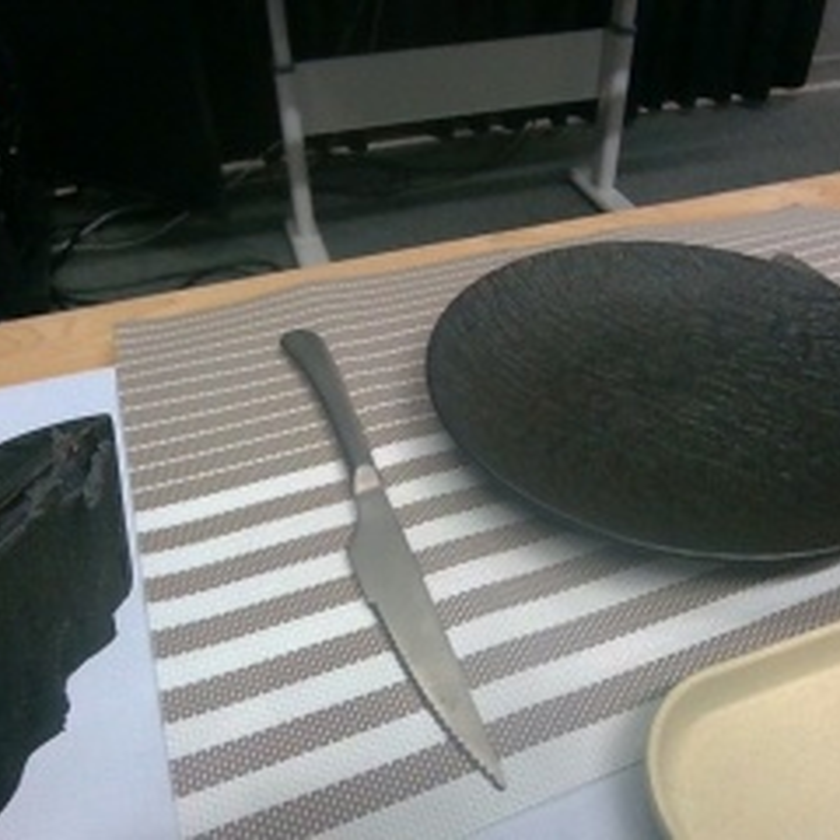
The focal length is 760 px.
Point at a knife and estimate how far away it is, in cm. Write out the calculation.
Location: (383, 561)
Edge pixels: (355, 577), (410, 554)
Apparent size = sqrt((410 - 355)^2 + (577 - 554)^2) = 60 px
Real size: about 2.0 cm
Depth = focal length * real size / apparent size = 760 * 2.0 / 60 = 25.3 cm
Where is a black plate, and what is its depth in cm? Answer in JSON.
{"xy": [677, 390], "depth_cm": 32.2}
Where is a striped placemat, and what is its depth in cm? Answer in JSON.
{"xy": [309, 754], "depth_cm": 21.2}
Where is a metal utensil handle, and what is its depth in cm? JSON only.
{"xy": [306, 348], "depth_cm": 35.7}
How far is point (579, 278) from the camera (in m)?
0.37
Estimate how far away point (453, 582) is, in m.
0.26
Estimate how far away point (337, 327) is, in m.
0.38
